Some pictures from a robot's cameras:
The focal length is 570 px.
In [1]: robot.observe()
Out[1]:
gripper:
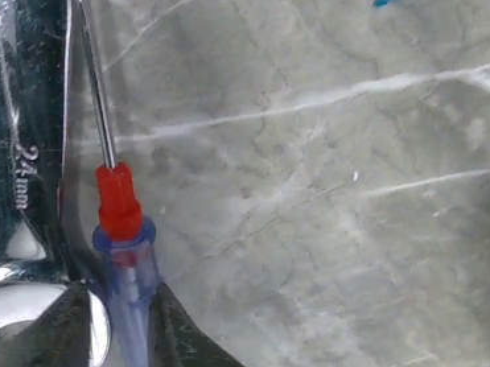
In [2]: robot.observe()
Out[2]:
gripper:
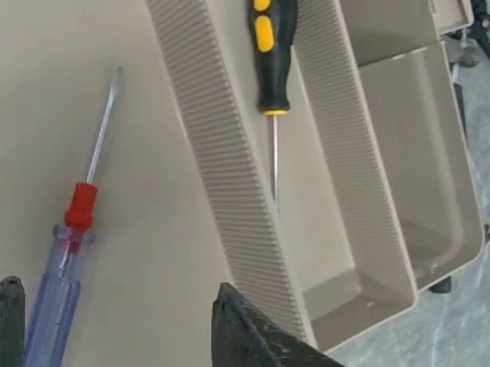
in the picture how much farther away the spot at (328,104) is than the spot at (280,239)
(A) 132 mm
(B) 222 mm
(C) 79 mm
A
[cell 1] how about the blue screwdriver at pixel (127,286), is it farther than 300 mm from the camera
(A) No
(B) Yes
A
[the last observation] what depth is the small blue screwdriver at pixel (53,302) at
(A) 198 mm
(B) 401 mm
A
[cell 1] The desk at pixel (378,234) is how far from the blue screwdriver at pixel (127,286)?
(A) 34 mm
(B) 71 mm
B
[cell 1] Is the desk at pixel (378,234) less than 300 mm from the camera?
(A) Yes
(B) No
A
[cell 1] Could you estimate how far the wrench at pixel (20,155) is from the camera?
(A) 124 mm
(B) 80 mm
A
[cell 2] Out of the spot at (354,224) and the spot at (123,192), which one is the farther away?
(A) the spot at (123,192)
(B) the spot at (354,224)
B
